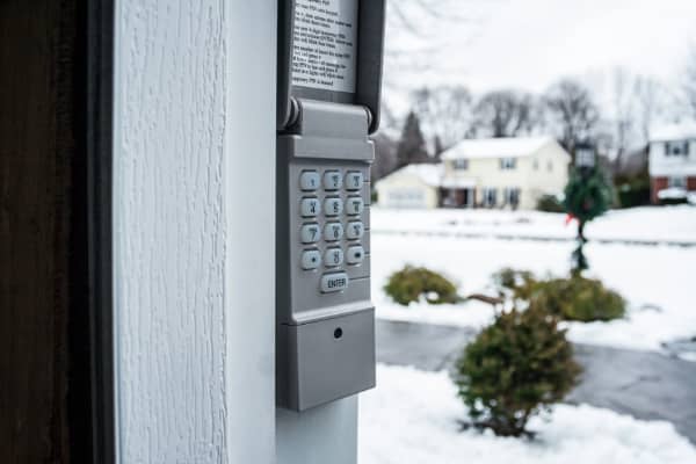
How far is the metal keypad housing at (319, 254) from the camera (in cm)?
57.0
